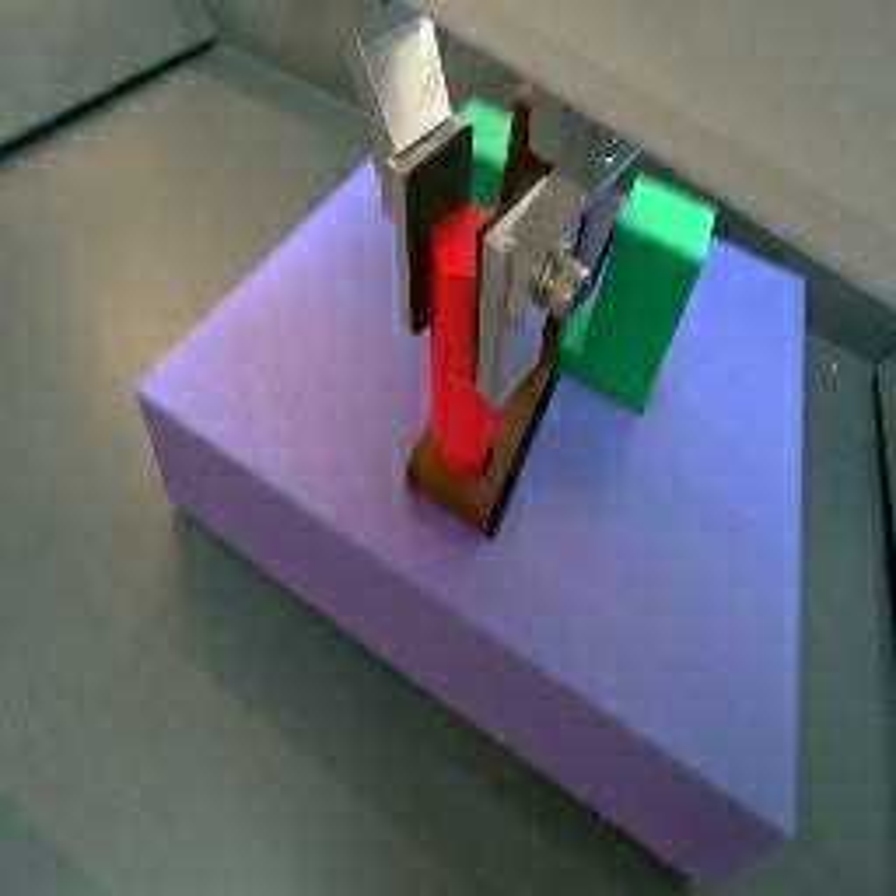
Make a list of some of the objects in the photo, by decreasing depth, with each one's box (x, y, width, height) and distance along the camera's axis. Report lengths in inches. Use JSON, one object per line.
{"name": "green block", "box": [458, 98, 53, 112], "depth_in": 8.3}
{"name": "green block", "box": [560, 175, 154, 238], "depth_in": 8.3}
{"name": "brown wooden piece", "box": [406, 329, 150, 207], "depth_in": 6.9}
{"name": "purple box", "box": [140, 164, 665, 718], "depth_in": 6.7}

